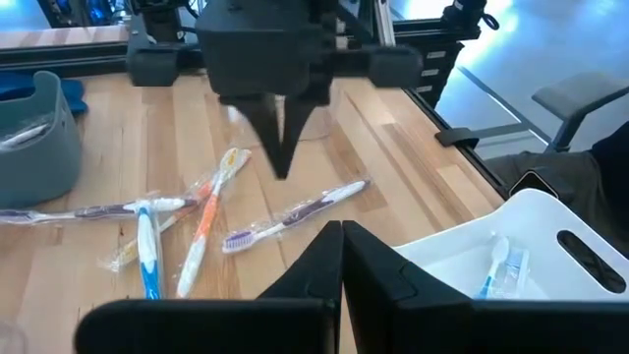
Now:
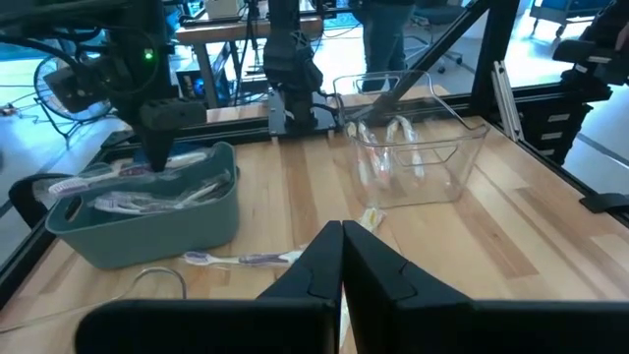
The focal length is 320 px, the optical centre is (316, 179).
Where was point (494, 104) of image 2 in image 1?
[377, 37]
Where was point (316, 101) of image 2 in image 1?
[186, 24]
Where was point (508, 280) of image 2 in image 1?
[361, 213]
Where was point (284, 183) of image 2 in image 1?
[142, 122]
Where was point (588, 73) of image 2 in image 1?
[463, 10]
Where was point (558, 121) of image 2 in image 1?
[436, 58]
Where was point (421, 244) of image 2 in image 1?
[284, 184]
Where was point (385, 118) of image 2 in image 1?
hidden
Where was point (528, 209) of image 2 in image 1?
[390, 145]
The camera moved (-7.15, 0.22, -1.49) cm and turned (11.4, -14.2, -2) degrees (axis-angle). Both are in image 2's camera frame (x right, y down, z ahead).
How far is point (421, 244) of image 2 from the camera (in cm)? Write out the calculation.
In image 1: (284, 184)
Lens distortion: small
Corrected for the turn = (284, 184) rotated by (-11.4, 14.2, 2) degrees = (363, 250)
Parallax in x = 363 − 421 = -58 px
Pixels from centre = 363 − 316 = 47 px
Depth = (focal length × move right − pixels from centre × move ahead) ÷ parallax = (320 × (-7.15) − 47 × (-1.49)) ÷ (-58) = (-2288 − (-70.03)) ÷ (-58) = -2217.97 ÷ (-58) = 38.2 cm
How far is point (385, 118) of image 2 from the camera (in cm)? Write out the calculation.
In image 1: hidden, so can't triangulate
Estimated depth ≈ 59.8 cm
